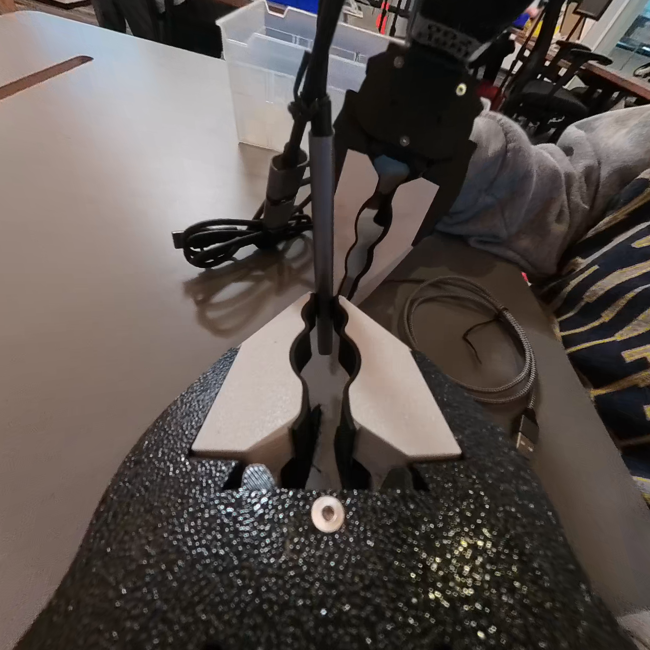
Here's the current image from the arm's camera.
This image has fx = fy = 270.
Looking through the camera, the slim dark-grey hub @ <323, 225> is about 11 centimetres away.
The actual distance between the table @ <105, 211> and the slim dark-grey hub @ <323, 225> is close to 23 centimetres.
Measured point to point, point <494, 200> and point <544, 296> are 12 centimetres apart.
The depth of the table @ <105, 211> is 23 centimetres.
Point <578, 316> appears at a camera distance of 25 centimetres.
The segment joining point <1, 274> and point <177, 455> has a length of 22 centimetres.
